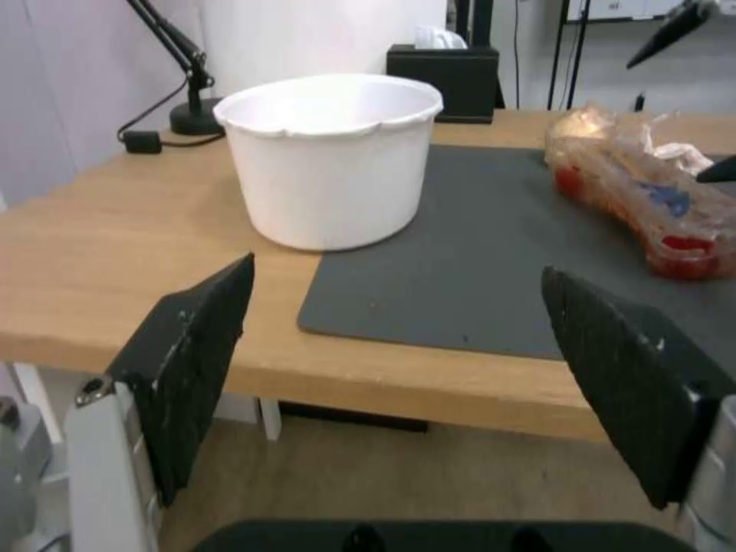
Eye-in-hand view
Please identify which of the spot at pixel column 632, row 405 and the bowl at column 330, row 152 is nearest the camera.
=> The spot at pixel column 632, row 405.
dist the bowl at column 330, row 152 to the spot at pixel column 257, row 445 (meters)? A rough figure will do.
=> 1.07 m.
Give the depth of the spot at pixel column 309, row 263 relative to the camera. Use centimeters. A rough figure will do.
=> 35 cm.
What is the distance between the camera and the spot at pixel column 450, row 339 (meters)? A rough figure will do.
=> 0.27 m.
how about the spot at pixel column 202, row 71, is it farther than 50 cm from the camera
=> Yep.
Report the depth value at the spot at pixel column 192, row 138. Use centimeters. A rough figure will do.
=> 67 cm.
